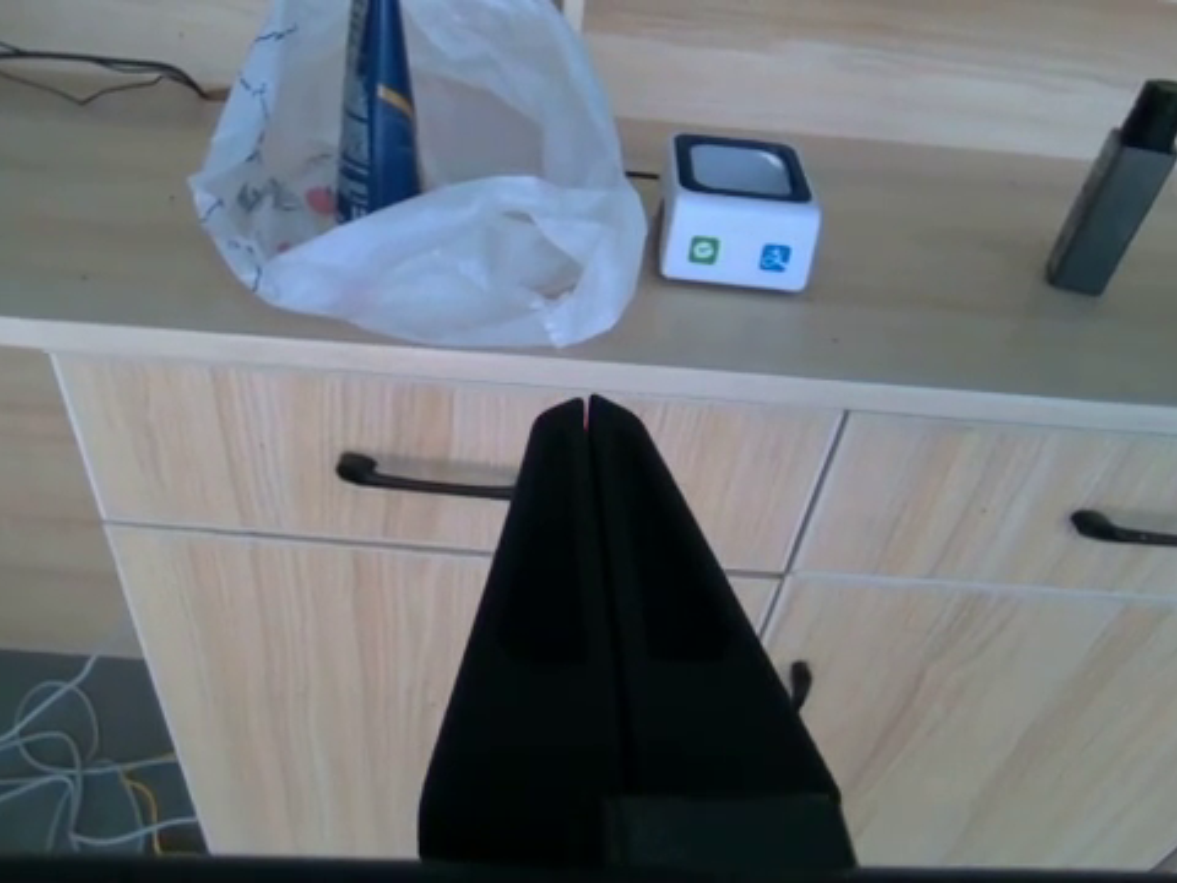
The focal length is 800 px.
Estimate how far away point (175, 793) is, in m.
1.26
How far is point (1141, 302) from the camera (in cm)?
56.8
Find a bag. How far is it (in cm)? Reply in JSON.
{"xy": [494, 266], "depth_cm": 41.0}
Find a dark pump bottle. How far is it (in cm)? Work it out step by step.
Pixel: (1136, 160)
Edge pixels: (1092, 169), (1154, 200)
Apparent size = √((1154 − 1092)² + (200 − 169)²) = 69 px
Physical size ≈ 4.5 cm
Distance from the camera = focal length × physical size ÷ apparent size = 800 × 4.5 ÷ 69 = 52.2 cm
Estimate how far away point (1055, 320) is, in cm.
53.6
